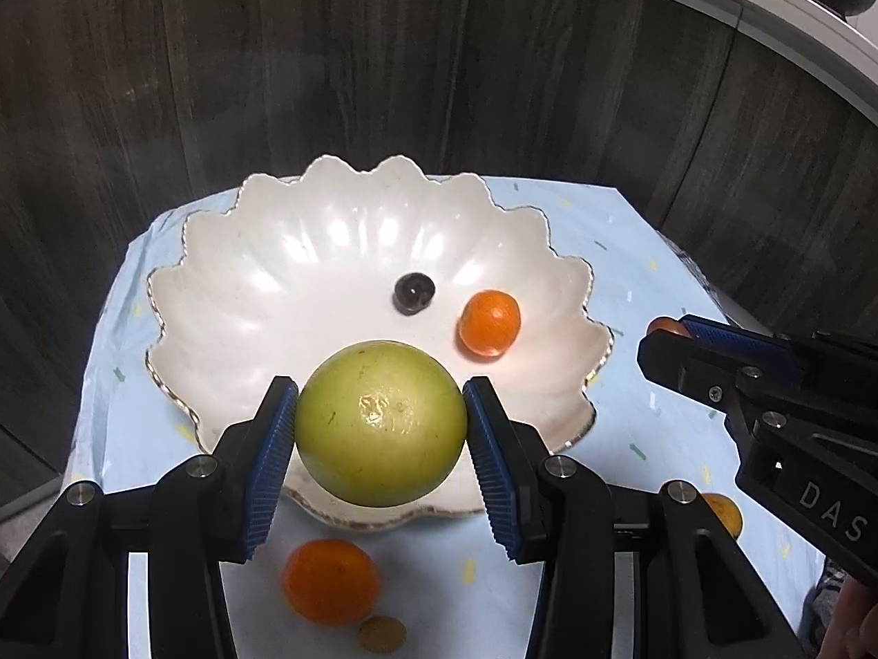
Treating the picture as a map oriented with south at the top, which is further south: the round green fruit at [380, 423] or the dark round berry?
the dark round berry

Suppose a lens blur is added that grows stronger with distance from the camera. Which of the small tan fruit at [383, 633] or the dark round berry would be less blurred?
the small tan fruit

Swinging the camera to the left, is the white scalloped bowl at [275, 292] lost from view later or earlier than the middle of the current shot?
later

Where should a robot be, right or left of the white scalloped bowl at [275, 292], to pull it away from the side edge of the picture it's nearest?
right

